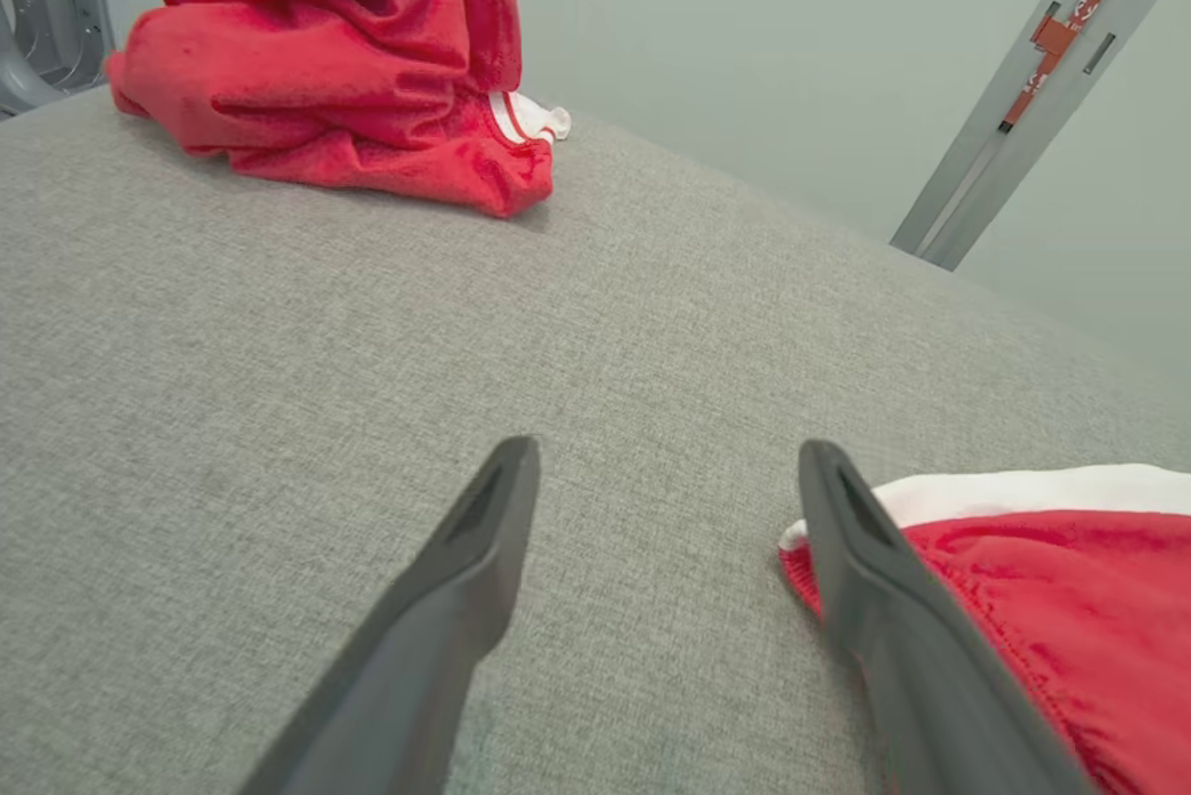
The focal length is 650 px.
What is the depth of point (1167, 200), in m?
0.627
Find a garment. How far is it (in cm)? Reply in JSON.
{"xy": [321, 71], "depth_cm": 24.3}
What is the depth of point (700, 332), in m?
0.270
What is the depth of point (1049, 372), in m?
0.345
